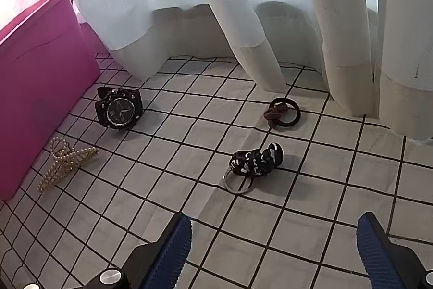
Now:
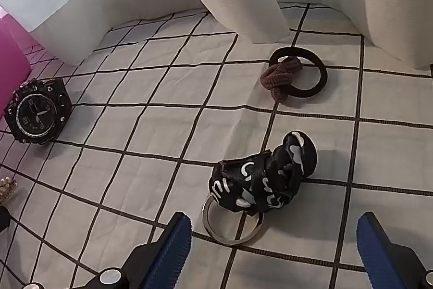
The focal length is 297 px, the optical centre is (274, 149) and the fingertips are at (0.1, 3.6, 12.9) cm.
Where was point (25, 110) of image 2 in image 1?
[113, 107]
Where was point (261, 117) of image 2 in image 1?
[261, 134]
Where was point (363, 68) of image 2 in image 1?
[322, 113]
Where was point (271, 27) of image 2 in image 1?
[274, 82]
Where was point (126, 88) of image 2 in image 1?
[183, 105]
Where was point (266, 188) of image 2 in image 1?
[254, 163]
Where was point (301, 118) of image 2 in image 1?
[281, 137]
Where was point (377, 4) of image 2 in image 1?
[330, 79]
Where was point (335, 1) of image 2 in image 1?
[319, 67]
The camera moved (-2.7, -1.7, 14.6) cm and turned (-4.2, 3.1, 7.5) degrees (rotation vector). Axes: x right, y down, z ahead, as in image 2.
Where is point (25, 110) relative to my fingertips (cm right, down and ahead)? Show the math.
Match in image 1: (113, 107)
Lens distortion: too large to triangulate
Depth ≈ 17.9 cm
Right of the camera ≈ -20.6 cm
Down from the camera ≈ -3.2 cm
Offset = (right, down, depth) - fingertips = (-20.6, -3.2, 17.9) - (0.1, 3.6, 12.9) = (-20.7, -6.8, 5.0) cm
Between the fingers? no
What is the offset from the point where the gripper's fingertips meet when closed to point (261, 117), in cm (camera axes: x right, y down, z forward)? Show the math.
Match in image 1: (261, 134)
Lens distortion: small
With the camera's turn undone = (261, 134) rotated by (4.2, -3.1, -7.5) degrees = (241, 115)
Parallax in x = 241 - 261 = -20 px
Pixels from centre = 241 - 274 = -33 px
Depth = (focal length * move right - pixels from centre * move ahead) / parallax = (297 * (-2.7) - (-33) * 14.6) / (-20) = (-801.9 - (-481.8)) / (-20) = -320.1 / (-20) = 16.0 cm
Right of the camera = (x - centre x) * depth / focal length = (261 - 274) * 16.0 / 297 = -0.7 cm
Down from the camera = (y - centre y) * depth / focal length = (117 - 149) * 16.0 / 297 = -1.7 cm
Offset = (right, down, depth) - fingertips = (-0.7, -1.7, 16.0) - (0.1, 3.6, 12.9) = (-0.8, -5.3, 3.1) cm
Between the fingers? no
